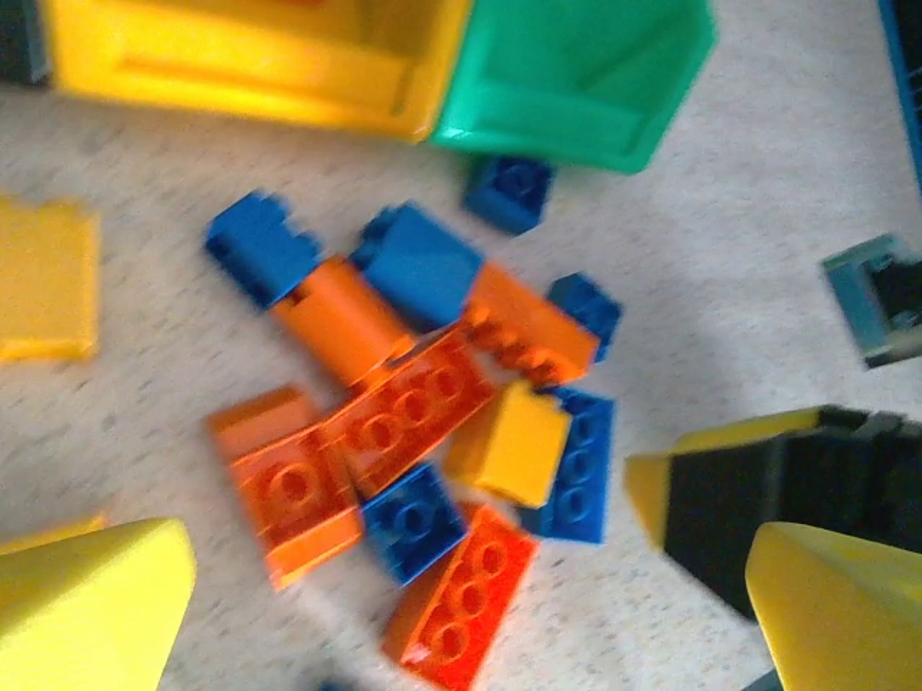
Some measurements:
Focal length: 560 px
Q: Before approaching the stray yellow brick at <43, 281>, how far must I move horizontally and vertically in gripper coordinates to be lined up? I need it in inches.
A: 4.5 in to the left and 0.8 in up.
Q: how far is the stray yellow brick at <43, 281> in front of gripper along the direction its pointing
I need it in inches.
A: 2.8 in.
